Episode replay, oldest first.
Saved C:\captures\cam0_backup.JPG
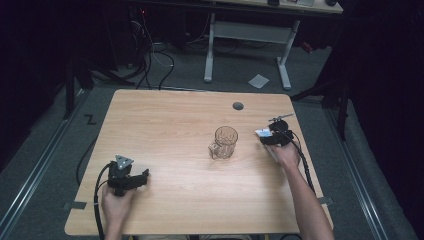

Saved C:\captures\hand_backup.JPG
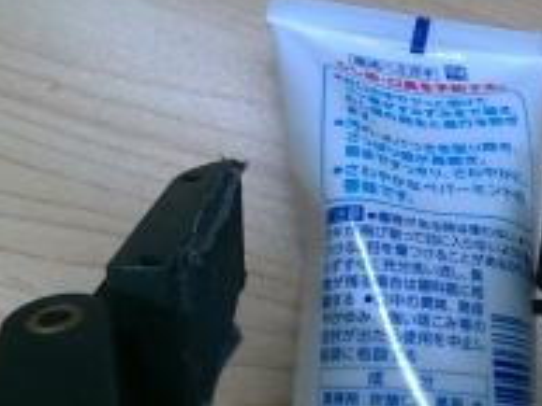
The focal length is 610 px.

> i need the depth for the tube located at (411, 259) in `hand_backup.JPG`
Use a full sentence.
The tube located at (411, 259) in `hand_backup.JPG` lies at roughly 9.4 cm from the camera.
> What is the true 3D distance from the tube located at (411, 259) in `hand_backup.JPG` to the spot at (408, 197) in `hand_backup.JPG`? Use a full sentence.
The estimated distance from the spot at (408, 197) in `hand_backup.JPG` to the tube located at (411, 259) in `hand_backup.JPG` is 1.1 cm.
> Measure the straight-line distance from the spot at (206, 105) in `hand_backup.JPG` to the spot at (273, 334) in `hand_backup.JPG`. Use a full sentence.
The distance of the spot at (206, 105) in `hand_backup.JPG` from the spot at (273, 334) in `hand_backup.JPG` is about 5.2 cm.
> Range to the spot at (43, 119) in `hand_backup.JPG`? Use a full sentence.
From where the picture was taken, the spot at (43, 119) in `hand_backup.JPG` is about 13.9 cm away.
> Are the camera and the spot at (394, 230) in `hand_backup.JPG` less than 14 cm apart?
yep
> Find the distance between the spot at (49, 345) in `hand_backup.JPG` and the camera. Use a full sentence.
The depth at the spot at (49, 345) in `hand_backup.JPG` is 6.6 cm.
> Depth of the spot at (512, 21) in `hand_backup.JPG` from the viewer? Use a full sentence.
The depth at the spot at (512, 21) in `hand_backup.JPG` is 13.6 cm.
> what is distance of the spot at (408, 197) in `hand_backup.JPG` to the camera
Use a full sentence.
From the lens, the spot at (408, 197) in `hand_backup.JPG` is about 9.9 cm away.
